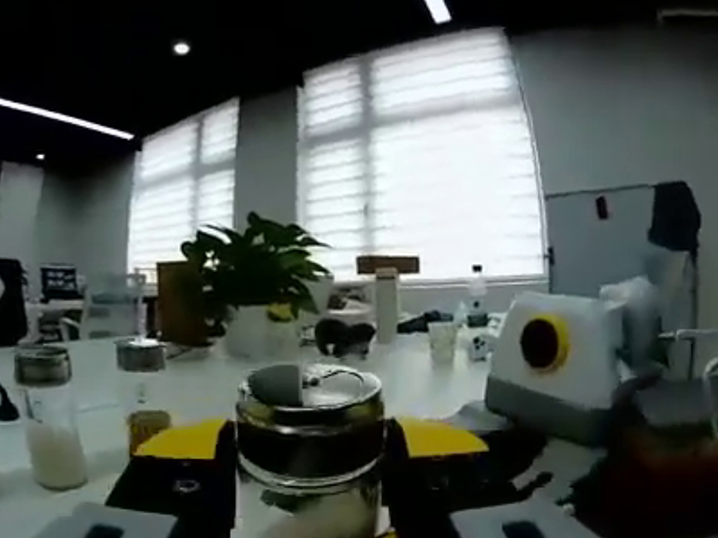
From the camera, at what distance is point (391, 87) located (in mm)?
2521

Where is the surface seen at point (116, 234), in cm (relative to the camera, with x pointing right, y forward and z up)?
(-286.4, 381.5, 39.0)

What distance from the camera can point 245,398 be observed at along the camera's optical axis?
0.325 ft

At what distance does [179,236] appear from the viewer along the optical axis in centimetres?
334.7

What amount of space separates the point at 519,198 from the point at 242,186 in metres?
2.148

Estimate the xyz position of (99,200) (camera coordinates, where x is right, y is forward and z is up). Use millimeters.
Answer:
(-3355, 4043, 880)

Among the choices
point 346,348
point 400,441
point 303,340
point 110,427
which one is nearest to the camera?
point 400,441

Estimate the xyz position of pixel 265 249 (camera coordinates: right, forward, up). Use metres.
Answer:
(-0.246, 0.977, 0.052)

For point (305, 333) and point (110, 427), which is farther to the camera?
point (305, 333)

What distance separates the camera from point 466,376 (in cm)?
66.9

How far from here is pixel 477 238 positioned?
225.2 centimetres

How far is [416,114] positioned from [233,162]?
5.446ft

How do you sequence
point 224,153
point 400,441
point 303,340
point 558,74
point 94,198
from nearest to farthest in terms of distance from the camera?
point 400,441, point 303,340, point 558,74, point 224,153, point 94,198

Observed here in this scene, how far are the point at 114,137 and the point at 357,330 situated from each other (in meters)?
4.646

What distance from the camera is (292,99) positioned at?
2832 millimetres

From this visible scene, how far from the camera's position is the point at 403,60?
247.9 centimetres

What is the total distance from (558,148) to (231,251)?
2.008 meters

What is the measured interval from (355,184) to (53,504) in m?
2.563

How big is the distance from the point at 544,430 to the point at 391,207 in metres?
2.399

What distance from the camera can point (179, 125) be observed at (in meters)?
3.485

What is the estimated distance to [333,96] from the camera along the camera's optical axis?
271.5 centimetres

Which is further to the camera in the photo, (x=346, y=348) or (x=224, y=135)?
(x=224, y=135)

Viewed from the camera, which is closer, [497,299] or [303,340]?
[303,340]
